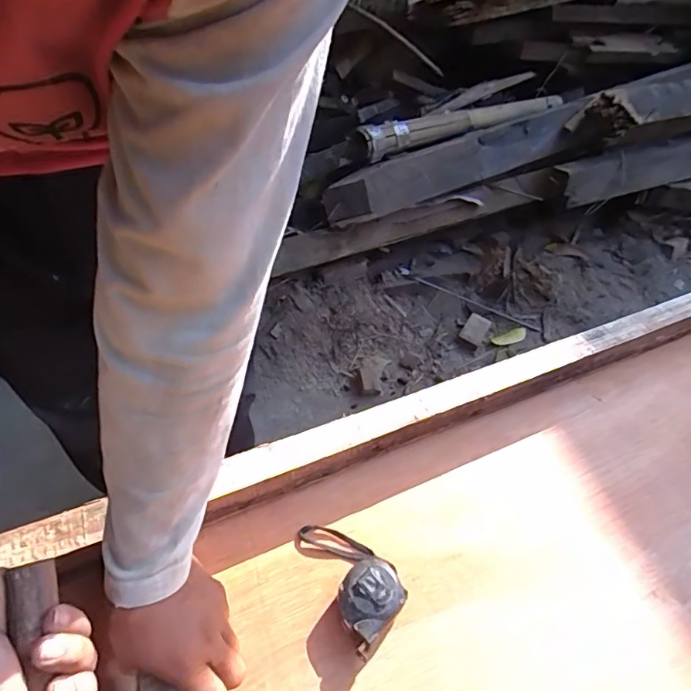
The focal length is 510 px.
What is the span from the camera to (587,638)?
0.480 metres

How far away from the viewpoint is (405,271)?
1402mm

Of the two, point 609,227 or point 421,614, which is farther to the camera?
point 609,227

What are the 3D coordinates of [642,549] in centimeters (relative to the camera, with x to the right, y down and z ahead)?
(33.3, 22.8, 56.7)

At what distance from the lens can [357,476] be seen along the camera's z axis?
605mm

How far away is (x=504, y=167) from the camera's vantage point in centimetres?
133.1

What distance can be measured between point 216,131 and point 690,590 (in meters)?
0.633

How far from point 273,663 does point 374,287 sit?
1.014 metres

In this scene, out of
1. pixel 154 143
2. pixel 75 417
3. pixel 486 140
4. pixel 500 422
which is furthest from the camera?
pixel 486 140

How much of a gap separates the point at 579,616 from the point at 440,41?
4.726 ft

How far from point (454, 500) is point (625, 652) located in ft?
0.675

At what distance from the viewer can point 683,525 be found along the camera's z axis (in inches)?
23.35

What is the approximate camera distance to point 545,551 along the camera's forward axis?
551 mm

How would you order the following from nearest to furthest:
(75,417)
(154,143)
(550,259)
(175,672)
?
(154,143) < (175,672) < (75,417) < (550,259)

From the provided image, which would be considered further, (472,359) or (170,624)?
(472,359)

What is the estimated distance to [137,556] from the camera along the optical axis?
0.378 metres

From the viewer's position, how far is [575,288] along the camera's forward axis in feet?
4.912

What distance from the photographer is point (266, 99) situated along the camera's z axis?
215 millimetres

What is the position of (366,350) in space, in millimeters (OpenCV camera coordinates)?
(54, 13, 1284)

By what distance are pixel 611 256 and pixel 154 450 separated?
5.190 feet

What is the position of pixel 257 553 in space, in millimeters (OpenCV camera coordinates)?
(-92, 219, 531)

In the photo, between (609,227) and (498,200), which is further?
(609,227)

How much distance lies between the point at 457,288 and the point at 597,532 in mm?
931
